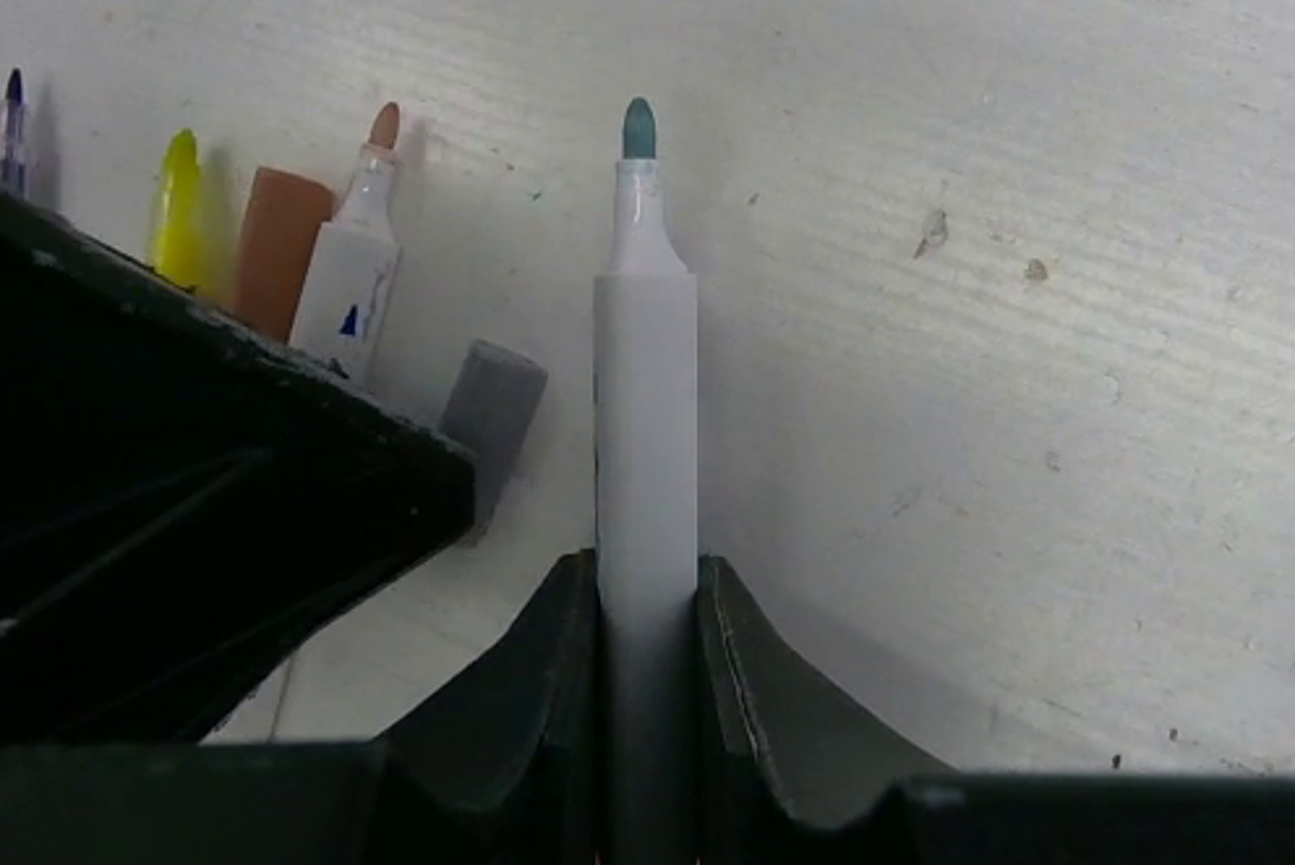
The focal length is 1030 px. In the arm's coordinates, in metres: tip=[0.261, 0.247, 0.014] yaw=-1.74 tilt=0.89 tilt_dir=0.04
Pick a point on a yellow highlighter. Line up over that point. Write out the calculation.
Yellow highlighter: pixel (173, 254)
Spot straight below the gripper: (653, 535)
Offset right in the picture ≈ -0.080 m
Offset up in the picture ≈ 0.044 m
Picture right, in the arm's axes = (cos(yaw), sin(yaw)) = (cos(-1.74), sin(-1.74)) = (-0.168, -0.986)
Picture up, in the arm's axes = (-sin(yaw), cos(yaw)) = (0.986, -0.168)
Move = offset right × picture right + offset up × picture up = -0.080 × (-0.168, -0.986) + 0.044 × (0.986, -0.168) = (0.057, 0.071) m
New position = tip + move = (0.261, 0.247) + (0.057, 0.071) = (0.318, 0.318) m
Distance to move = √(0.057² + 0.071²) = 0.091 m
Lined up before the move (within 0.02 m)? 0.091 ≥ 0.02, so no
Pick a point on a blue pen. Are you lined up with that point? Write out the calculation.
Blue pen: pixel (11, 139)
Spot straight below the gripper: (653, 535)
Offset right in the picture ≈ -0.113 m
Offset up in the picture ≈ 0.065 m
Picture right, in the arm's axes = (cos(yaw), sin(yaw)) = (cos(-1.74), sin(-1.74)) = (-0.168, -0.986)
Picture up, in the arm's axes = (-sin(yaw), cos(yaw)) = (0.986, -0.168)
Move = offset right × picture right + offset up × picture up = -0.113 × (-0.168, -0.986) + 0.065 × (0.986, -0.168) = (0.083, 0.100) m
New position = tip + move = (0.261, 0.247) + (0.083, 0.100) = (0.344, 0.347) m
Distance to move = √(0.083² + 0.100²) = 0.130 m
Lined up (within 0.02 m)? 0.130 ≥ 0.02, so no
